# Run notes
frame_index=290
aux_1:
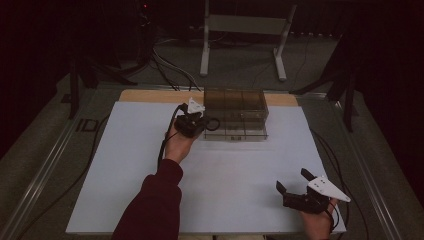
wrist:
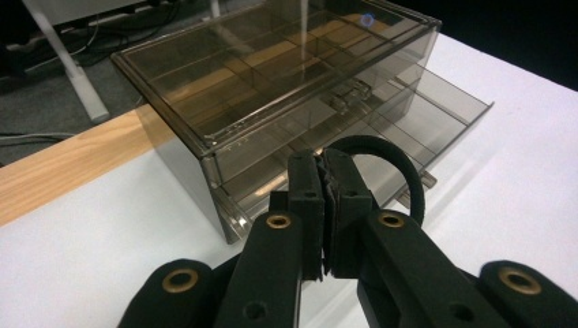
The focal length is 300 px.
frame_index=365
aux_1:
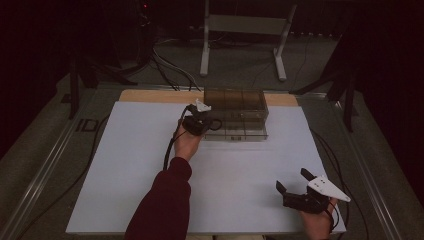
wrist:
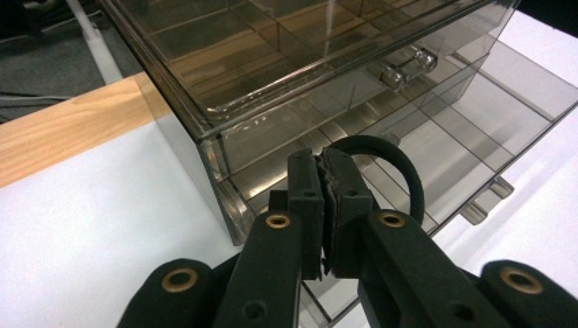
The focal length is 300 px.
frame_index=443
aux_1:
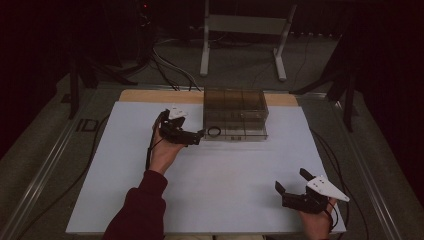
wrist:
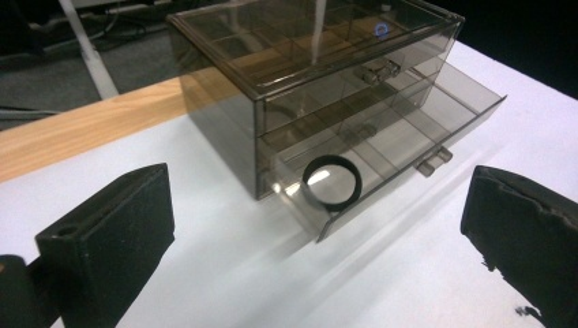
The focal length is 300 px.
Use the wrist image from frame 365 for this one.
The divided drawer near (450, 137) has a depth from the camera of 242mm.
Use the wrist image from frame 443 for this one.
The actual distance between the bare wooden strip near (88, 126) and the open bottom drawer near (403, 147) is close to 334mm.
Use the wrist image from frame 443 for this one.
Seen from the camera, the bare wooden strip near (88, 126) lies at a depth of 317mm.
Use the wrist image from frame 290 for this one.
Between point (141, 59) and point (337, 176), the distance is 200mm.
